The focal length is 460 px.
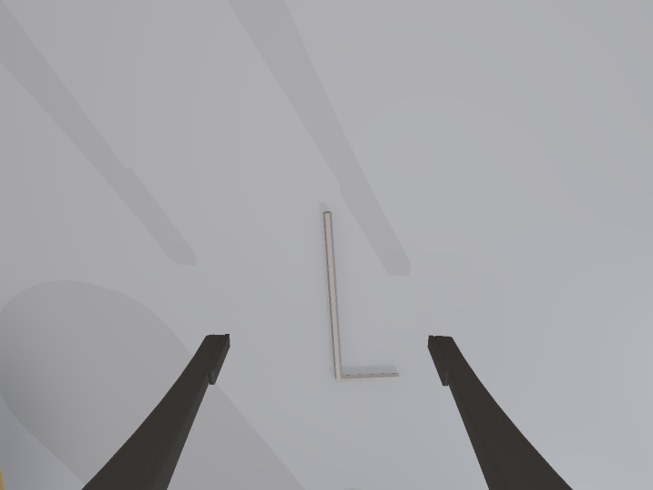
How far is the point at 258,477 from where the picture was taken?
19.9 cm

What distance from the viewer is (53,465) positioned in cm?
20.1

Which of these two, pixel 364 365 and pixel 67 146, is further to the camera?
pixel 364 365

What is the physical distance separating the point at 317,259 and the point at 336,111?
0.173 ft

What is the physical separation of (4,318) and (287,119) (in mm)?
136

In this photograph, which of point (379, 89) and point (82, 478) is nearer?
point (379, 89)

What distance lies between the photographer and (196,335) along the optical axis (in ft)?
0.594

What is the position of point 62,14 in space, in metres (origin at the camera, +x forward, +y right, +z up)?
(0.150, -0.085, 0.074)

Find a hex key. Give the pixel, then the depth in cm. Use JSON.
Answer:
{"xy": [335, 313], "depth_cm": 17.3}

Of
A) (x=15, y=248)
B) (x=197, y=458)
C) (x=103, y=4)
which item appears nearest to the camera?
(x=103, y=4)

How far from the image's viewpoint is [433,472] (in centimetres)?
19.5

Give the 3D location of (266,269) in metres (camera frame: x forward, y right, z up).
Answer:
(0.172, -0.022, -0.009)

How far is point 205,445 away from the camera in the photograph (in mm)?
196

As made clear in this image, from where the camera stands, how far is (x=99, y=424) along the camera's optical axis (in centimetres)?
19.4

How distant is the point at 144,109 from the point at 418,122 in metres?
0.092

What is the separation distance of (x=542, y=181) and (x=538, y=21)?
5.1 cm

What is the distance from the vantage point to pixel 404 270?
0.559 feet

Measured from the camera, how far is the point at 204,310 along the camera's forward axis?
0.583 ft
